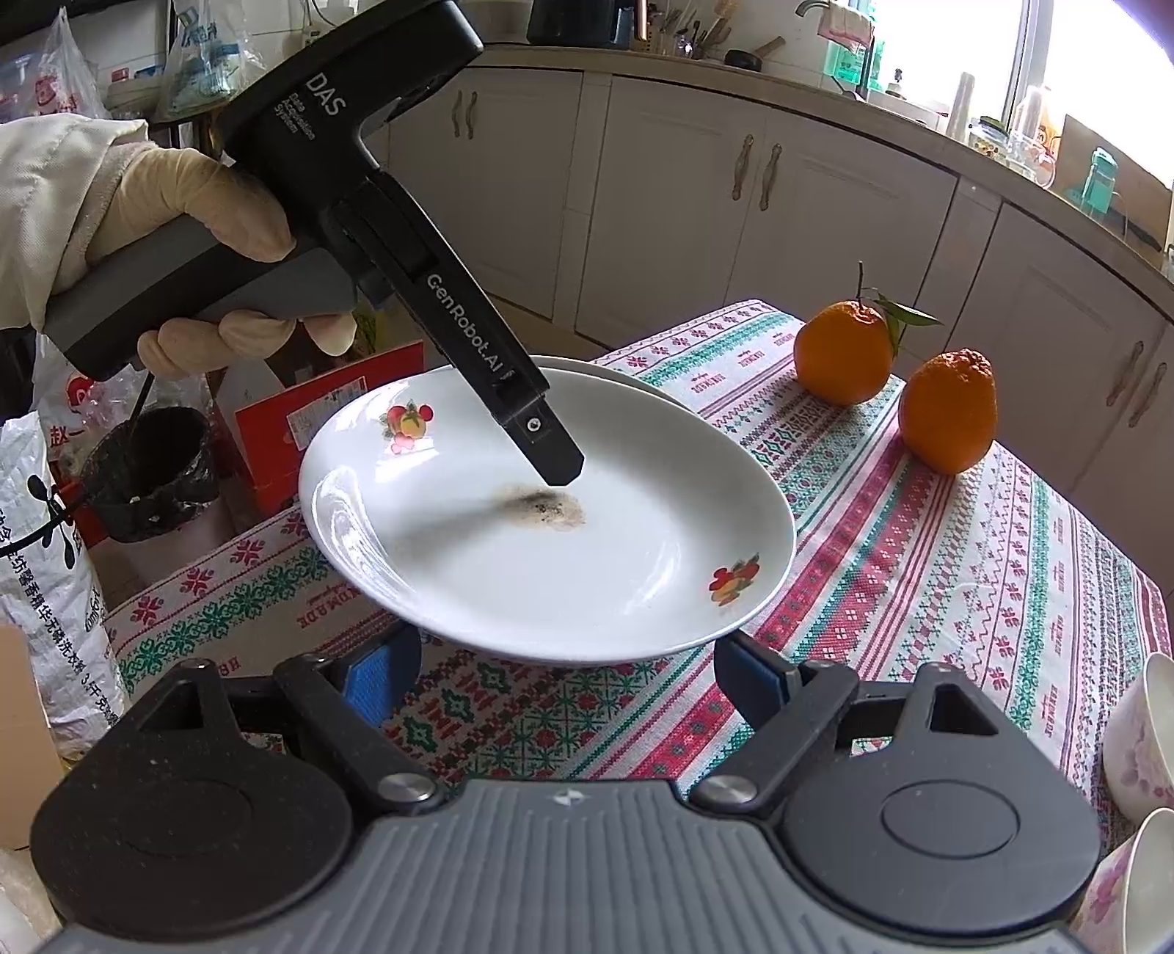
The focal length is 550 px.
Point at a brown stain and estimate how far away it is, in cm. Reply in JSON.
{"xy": [532, 508], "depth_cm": 19.0}
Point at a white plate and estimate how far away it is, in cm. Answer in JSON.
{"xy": [434, 514], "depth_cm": 17.7}
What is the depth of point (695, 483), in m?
0.20
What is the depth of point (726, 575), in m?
0.17
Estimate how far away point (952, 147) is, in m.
0.58
